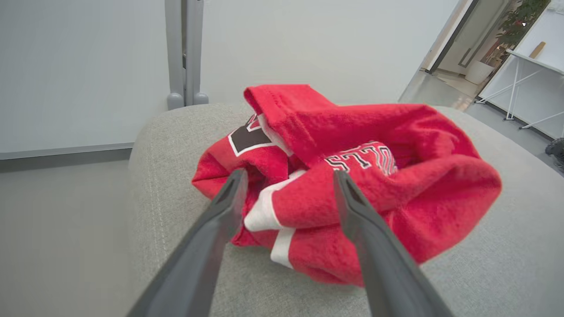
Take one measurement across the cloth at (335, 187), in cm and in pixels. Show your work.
Real size ~ 21.1 cm
Endpoints: (198, 164), (485, 212)
Size in pixels = sqrt((485 - 198)**2 + (212 - 164)**2) = 291 px
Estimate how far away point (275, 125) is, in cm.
14.0
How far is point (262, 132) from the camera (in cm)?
16.5
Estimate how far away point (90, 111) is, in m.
0.52
